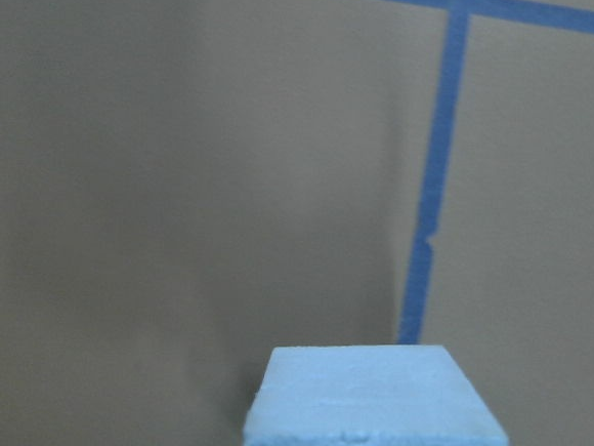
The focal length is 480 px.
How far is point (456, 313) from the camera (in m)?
0.204
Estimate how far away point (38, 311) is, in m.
0.194
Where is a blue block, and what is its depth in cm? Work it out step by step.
Position in the image: (367, 395)
Endpoints: (257, 395), (477, 395)
Size in pixels = 477 - 257 = 220 px
True size ~ 5.7 cm
Distance from the camera = focal length * true size / size in pixels = 480 * 5.7 / 220 = 12.4 cm
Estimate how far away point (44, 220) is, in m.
0.194
